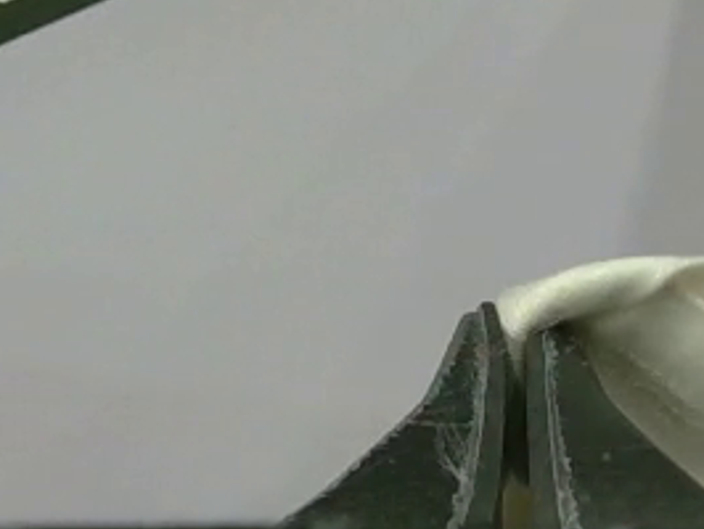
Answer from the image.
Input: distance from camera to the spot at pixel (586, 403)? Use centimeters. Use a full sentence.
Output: The camera sees the spot at pixel (586, 403) at a depth of 10.6 centimeters.
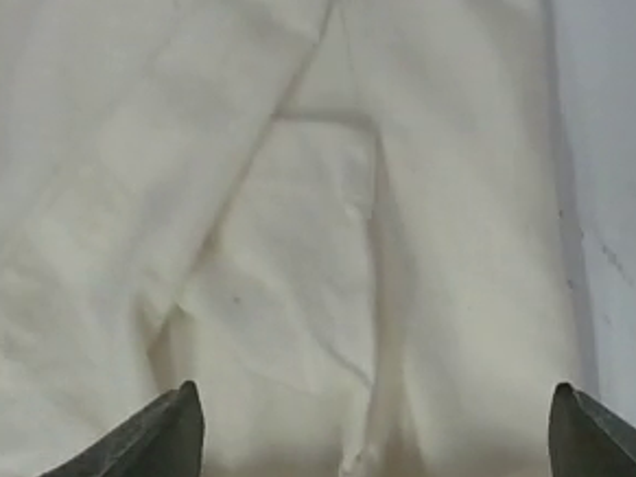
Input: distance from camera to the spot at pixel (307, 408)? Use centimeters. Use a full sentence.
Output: The camera sees the spot at pixel (307, 408) at a depth of 28.0 centimeters.
